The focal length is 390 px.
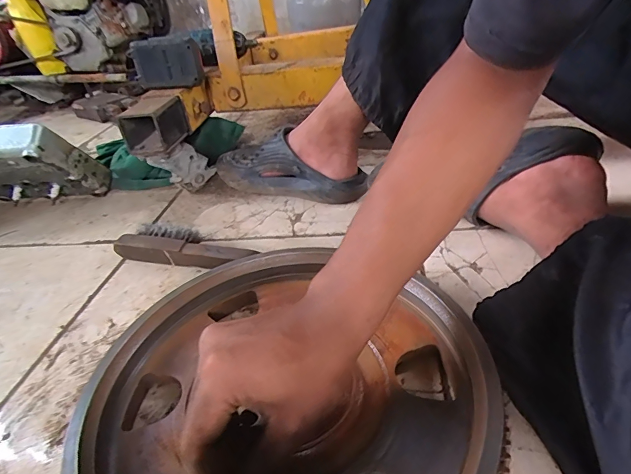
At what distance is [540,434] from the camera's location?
0.950 feet

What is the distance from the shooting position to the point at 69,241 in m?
0.604

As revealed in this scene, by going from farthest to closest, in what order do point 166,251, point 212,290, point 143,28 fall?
point 143,28 > point 166,251 > point 212,290

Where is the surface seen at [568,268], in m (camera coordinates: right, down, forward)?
(0.226, 0.028, 0.354)

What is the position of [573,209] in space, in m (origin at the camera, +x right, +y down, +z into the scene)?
(0.258, -0.028, 0.395)

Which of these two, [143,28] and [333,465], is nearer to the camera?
[333,465]

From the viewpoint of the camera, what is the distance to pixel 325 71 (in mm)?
709

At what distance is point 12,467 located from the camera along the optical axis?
31.1 cm

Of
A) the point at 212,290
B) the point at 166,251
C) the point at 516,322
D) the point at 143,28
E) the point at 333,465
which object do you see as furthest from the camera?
the point at 143,28

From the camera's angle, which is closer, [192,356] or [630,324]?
[630,324]

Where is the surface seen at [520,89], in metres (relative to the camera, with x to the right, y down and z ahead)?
(0.159, -0.114, 0.305)

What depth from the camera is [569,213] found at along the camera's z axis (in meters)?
0.393

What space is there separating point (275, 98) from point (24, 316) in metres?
0.530

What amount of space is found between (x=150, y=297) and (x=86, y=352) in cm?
8.8

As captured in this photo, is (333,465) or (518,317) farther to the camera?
(518,317)

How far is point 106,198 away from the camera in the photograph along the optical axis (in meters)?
0.722

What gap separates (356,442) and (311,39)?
3.505 ft

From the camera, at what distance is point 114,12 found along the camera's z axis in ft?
4.032

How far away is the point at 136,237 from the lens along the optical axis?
0.532m

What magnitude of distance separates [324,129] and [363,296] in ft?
1.248

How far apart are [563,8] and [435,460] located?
0.304 m

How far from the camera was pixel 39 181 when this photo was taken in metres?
0.664

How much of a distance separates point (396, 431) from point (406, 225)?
0.486ft
